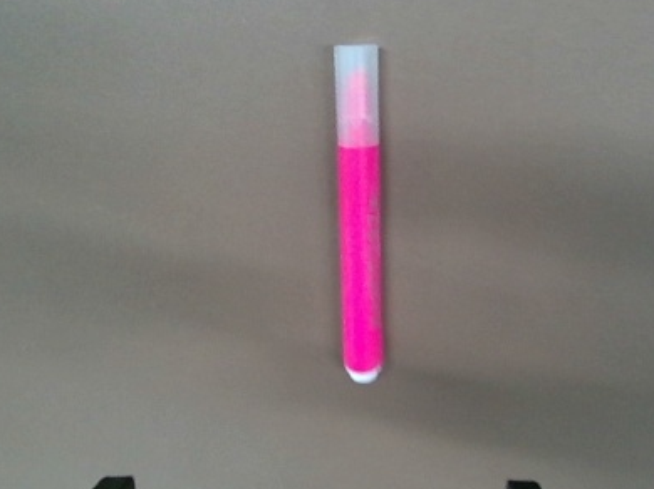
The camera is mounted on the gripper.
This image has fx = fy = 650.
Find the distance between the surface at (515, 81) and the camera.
227 millimetres.
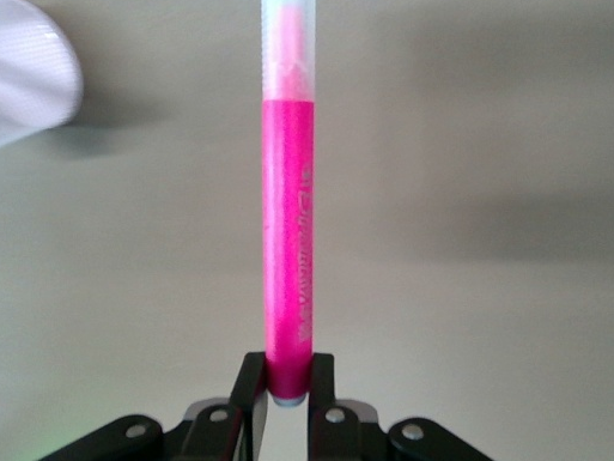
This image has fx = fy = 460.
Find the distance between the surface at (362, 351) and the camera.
339 millimetres.
